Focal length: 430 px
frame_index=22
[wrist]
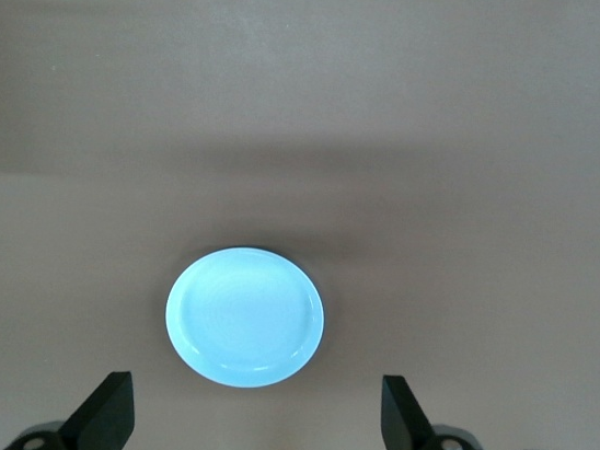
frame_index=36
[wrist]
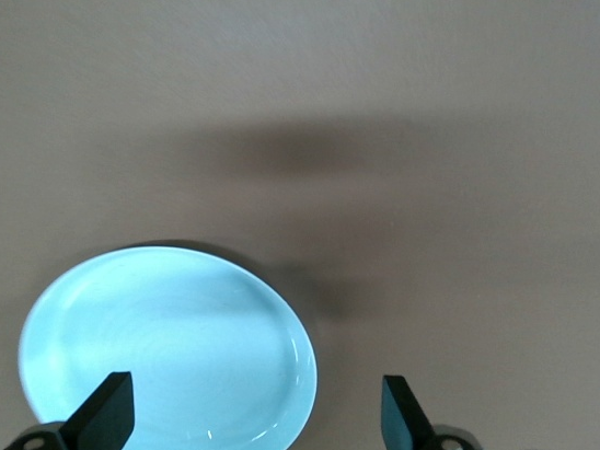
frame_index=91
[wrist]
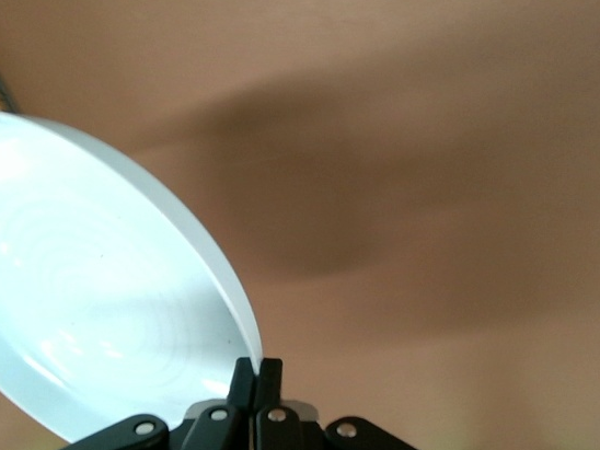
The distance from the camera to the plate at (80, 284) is 201 mm.
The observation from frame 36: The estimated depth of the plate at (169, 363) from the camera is 284 mm.
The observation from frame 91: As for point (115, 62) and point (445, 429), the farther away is point (445, 429).
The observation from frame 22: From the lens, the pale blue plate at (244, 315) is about 513 mm away.
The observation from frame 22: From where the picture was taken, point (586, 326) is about 531 mm away.
